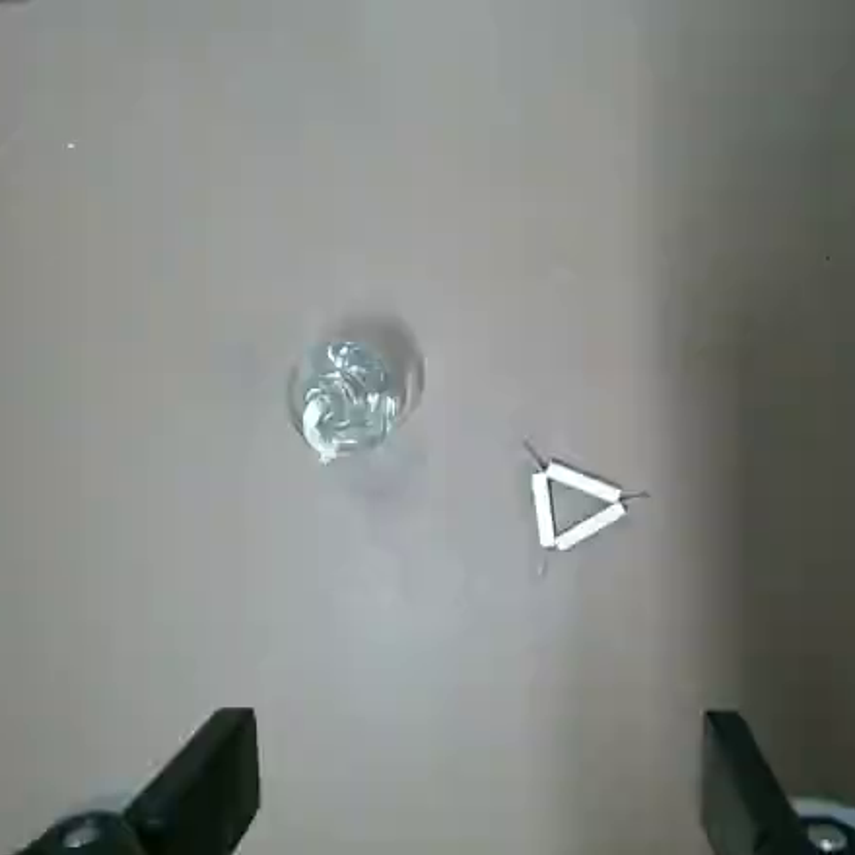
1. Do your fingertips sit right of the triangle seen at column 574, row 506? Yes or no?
No
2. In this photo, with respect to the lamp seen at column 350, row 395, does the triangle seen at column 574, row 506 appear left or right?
Right
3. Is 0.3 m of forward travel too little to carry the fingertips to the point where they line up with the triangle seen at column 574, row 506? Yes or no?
Yes
